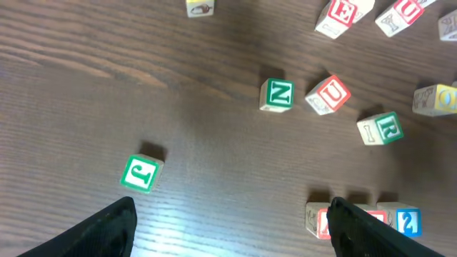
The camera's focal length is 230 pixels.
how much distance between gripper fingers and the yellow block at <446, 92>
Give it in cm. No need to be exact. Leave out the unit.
31

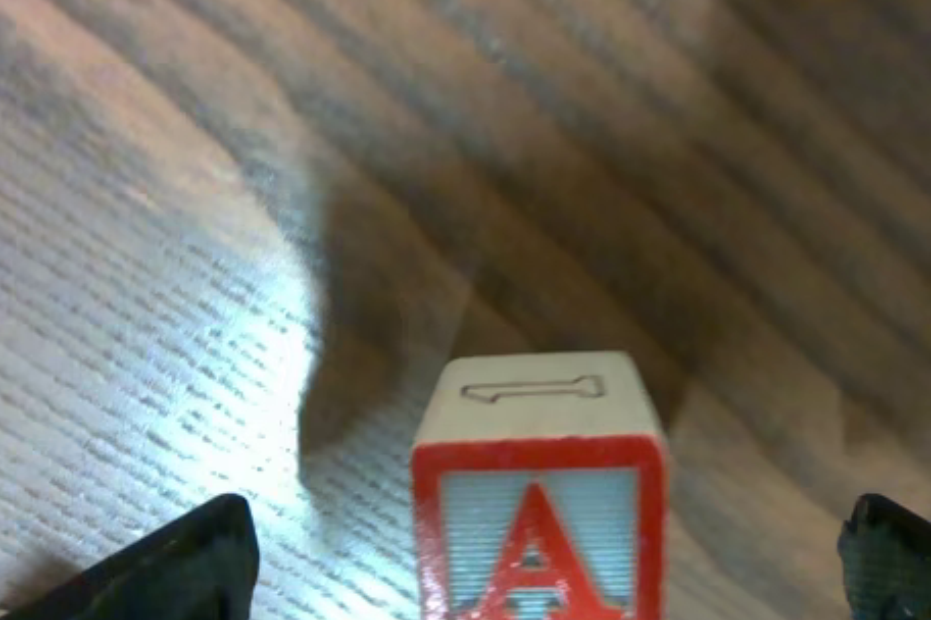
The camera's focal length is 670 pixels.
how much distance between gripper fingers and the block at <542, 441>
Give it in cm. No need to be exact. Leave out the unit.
3

